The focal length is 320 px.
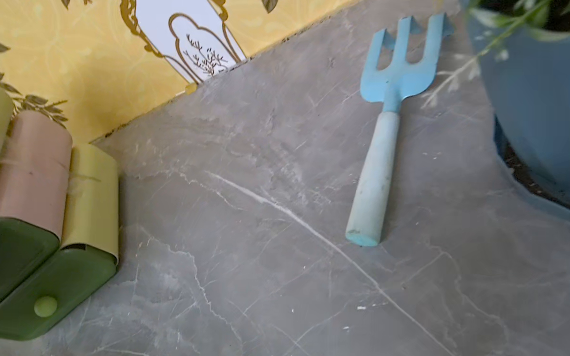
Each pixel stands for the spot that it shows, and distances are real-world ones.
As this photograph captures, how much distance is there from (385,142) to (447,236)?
8.1cm

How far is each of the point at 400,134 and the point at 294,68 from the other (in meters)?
0.183

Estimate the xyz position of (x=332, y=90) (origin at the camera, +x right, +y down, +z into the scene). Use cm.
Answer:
(5.2, -8.6, 36.2)

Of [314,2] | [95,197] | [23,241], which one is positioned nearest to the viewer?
[23,241]

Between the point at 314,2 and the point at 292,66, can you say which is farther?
the point at 314,2

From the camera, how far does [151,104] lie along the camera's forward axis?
2.066 ft

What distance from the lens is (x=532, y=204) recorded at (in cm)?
21.0

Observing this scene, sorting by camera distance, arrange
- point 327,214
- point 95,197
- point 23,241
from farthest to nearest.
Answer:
point 95,197
point 23,241
point 327,214

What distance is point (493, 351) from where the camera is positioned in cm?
18.2

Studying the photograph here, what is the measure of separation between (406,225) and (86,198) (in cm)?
39.7

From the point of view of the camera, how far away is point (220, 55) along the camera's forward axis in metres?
0.536

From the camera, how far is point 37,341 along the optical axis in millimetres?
440

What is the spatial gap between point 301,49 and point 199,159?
0.188 m

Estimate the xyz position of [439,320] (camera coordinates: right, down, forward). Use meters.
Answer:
(0.098, 0.086, 0.203)

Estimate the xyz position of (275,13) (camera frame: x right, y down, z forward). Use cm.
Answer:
(-1.4, -21.5, 48.0)

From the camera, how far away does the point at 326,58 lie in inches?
15.59

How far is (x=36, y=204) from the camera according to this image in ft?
1.151

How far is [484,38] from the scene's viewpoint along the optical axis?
0.453 ft

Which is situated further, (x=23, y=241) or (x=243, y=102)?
(x=243, y=102)

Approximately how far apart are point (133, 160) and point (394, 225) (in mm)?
452

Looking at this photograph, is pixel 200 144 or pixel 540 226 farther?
pixel 200 144

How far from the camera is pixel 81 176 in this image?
0.440 m

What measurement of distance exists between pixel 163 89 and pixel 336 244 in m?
0.471
